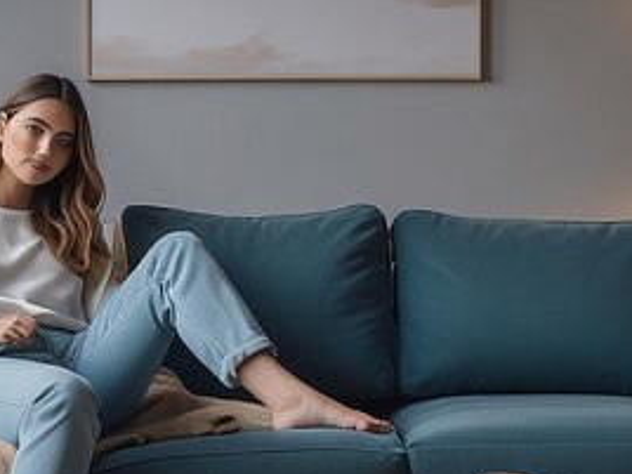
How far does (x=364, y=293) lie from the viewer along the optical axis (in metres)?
3.62

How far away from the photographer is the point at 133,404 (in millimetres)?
3062

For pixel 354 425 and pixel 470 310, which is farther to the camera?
pixel 470 310

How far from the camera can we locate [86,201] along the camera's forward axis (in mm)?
3330

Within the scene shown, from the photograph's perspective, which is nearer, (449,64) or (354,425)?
(354,425)

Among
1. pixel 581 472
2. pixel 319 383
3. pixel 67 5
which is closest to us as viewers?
pixel 581 472

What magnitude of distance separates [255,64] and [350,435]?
155cm

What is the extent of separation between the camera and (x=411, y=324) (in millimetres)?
3668

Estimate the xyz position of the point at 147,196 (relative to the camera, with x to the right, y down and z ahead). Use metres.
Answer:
(-0.46, -0.11, 4.31)

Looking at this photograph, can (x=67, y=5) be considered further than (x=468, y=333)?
Yes

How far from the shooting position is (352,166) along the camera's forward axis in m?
4.33

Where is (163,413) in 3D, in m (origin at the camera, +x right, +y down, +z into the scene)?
(-0.30, 0.35, 3.14)

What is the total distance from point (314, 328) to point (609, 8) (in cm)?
141

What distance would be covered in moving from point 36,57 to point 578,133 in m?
1.48

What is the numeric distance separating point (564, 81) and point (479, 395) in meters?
1.14

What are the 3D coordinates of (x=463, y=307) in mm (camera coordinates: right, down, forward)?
(332, 160, 3609)

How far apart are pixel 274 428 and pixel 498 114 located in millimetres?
1595

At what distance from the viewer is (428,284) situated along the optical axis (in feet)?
12.0

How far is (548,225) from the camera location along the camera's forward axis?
12.3ft

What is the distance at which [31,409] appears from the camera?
9.01ft

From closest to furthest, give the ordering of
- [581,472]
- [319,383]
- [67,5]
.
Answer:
1. [581,472]
2. [319,383]
3. [67,5]

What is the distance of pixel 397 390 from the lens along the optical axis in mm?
3649

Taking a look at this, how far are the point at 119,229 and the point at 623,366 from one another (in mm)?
1175
